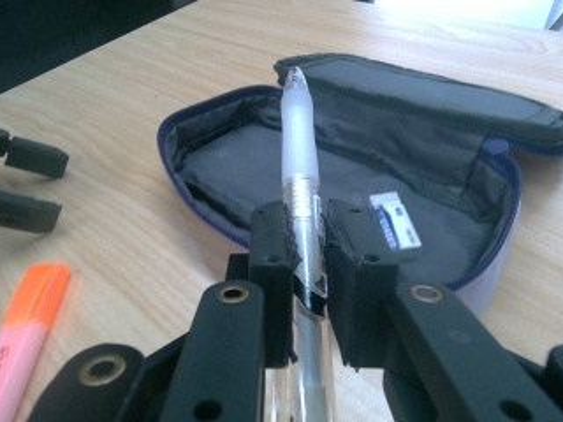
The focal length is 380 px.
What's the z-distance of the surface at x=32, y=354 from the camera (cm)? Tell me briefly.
Somewhere near 19.4 cm.
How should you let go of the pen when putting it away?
Lower it gently before releasing.
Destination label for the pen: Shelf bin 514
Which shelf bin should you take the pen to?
Shelf bin 514
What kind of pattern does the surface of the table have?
The table has a light wood-grain pattern.
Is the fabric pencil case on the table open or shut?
The pencil case is open, with its lid folded back.
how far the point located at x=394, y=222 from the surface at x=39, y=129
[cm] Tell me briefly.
About 34.6 cm.
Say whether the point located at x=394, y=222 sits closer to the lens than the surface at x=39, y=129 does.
Yes.
